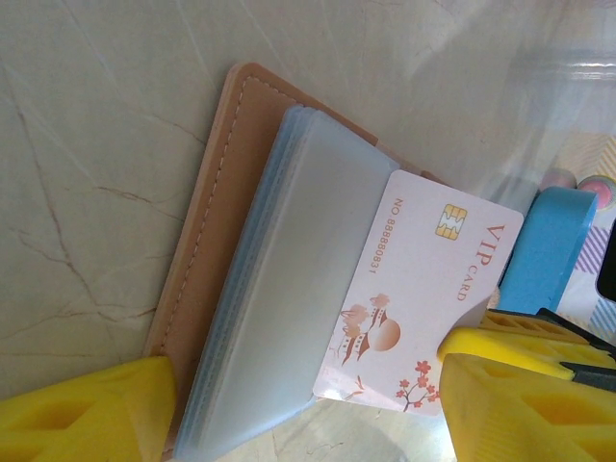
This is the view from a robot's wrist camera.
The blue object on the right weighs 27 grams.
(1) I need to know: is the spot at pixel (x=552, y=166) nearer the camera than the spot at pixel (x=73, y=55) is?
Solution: No.
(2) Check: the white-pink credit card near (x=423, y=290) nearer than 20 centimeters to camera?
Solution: Yes.
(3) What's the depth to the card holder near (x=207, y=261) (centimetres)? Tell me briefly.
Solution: It's roughly 9.2 centimeters from the lens.
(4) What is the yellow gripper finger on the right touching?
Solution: The white-pink VIP card
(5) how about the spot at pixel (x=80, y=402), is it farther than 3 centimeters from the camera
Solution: Yes.
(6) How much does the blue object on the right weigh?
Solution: 27 grams
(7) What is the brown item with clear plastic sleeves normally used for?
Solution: It is used to store and carry cards.
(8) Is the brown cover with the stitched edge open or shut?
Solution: Open
